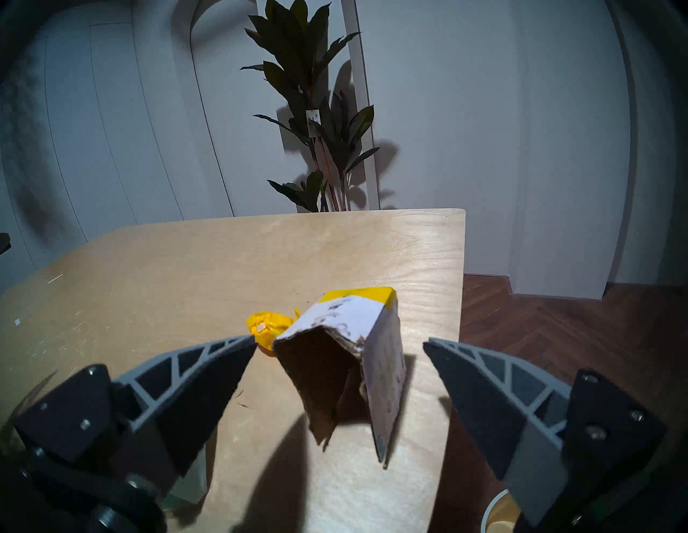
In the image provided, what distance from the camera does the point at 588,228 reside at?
105.8 cm

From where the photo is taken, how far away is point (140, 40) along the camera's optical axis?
4.878 feet

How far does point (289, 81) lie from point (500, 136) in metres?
1.072

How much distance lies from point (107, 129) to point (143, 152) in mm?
327

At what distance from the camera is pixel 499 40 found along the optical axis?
0.999 metres

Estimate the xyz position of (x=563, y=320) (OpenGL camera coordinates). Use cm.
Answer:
(106.2, -25.4, -110.0)

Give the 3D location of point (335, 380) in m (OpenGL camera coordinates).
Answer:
(-0.003, -0.064, -0.145)

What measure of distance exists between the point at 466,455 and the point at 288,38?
65.61 inches

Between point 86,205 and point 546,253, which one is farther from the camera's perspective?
point 86,205

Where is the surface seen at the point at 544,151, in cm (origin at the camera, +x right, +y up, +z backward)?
(90.2, 50.9, -101.4)

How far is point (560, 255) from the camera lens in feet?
3.853

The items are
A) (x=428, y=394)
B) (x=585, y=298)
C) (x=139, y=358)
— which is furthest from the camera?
(x=585, y=298)

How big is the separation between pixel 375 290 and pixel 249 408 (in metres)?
0.106

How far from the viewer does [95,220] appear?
1.548 metres

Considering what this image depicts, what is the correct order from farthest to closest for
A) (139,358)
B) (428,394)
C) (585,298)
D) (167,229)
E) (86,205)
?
1. (86,205)
2. (585,298)
3. (167,229)
4. (139,358)
5. (428,394)

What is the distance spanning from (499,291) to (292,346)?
1576mm

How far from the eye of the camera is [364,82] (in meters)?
1.332

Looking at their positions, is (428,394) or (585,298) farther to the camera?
(585,298)

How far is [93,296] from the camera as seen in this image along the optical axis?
1.165 feet

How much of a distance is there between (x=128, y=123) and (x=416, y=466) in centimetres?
253.3

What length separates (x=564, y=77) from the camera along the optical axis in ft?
2.731

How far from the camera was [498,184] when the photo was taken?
1.325m

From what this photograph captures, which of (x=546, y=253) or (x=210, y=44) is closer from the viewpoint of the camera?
(x=546, y=253)
